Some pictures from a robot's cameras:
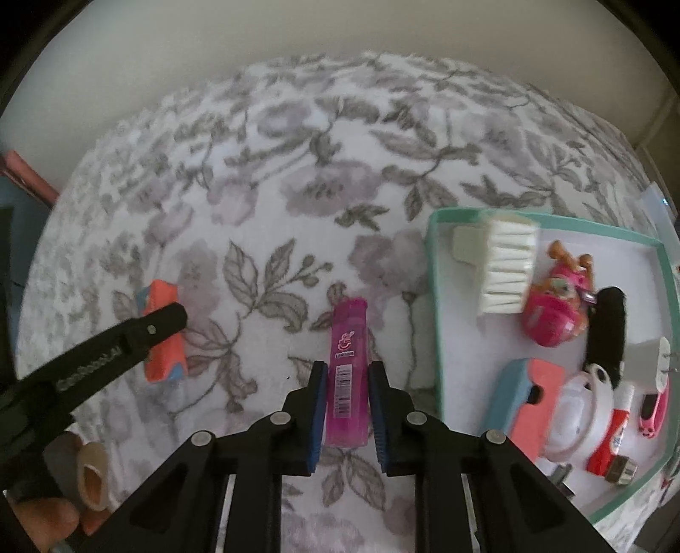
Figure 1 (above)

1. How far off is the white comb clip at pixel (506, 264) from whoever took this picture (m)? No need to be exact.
0.11m
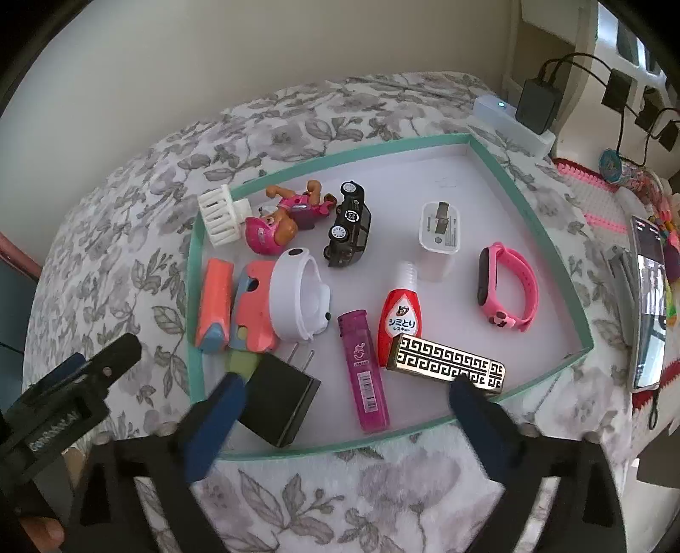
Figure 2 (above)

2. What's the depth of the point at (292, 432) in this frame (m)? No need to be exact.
0.15m
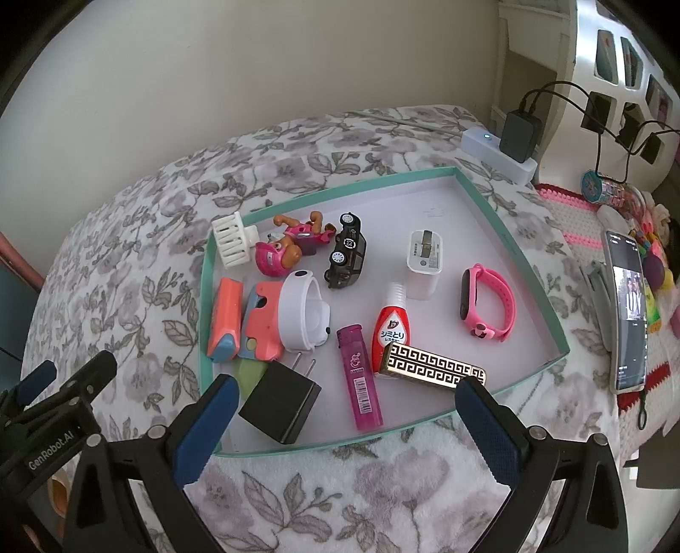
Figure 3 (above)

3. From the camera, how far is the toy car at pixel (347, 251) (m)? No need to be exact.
0.21m
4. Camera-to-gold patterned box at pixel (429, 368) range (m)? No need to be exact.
0.16m
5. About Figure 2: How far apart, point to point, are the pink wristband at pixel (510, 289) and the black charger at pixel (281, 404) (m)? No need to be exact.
0.18m
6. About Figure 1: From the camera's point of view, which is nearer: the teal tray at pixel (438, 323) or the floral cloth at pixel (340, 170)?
the teal tray
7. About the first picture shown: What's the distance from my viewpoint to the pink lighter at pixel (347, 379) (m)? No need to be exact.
0.12m
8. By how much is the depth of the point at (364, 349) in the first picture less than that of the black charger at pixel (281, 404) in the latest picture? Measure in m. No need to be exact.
0.04m
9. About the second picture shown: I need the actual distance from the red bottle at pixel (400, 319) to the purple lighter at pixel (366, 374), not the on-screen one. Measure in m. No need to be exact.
0.04m
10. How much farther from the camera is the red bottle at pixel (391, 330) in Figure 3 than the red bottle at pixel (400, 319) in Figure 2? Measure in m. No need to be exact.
0.03m
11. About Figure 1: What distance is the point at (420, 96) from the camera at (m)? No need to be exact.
0.20m
